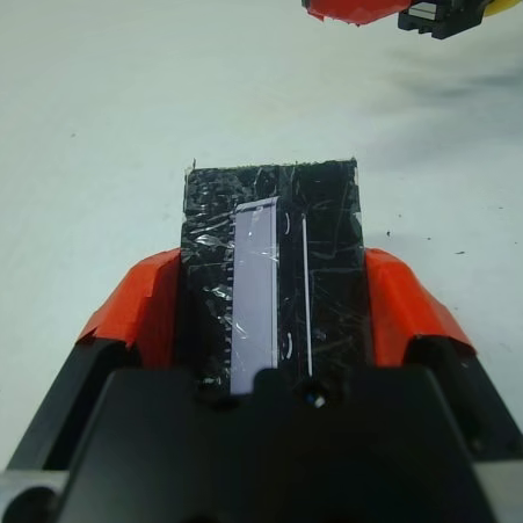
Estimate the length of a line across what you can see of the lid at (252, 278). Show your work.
Physical span: about 5.9 cm
Endpoints: (180, 282), (365, 272)
Span in pixels = sqrt((365 - 180)^2 + (282 - 272)^2) = 185 px
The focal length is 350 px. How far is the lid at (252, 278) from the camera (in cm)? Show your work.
Distance = focal length * physical span / span in pixels = 350 * 5.9 / 185 = 11.2 cm
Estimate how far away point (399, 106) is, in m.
0.238
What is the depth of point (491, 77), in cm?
24.0
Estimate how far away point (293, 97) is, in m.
0.267
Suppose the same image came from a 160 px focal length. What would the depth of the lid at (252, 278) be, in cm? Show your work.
Distance = focal length * physical span / span in pixels = 160 * 5.9 / 185 = 5.1 cm
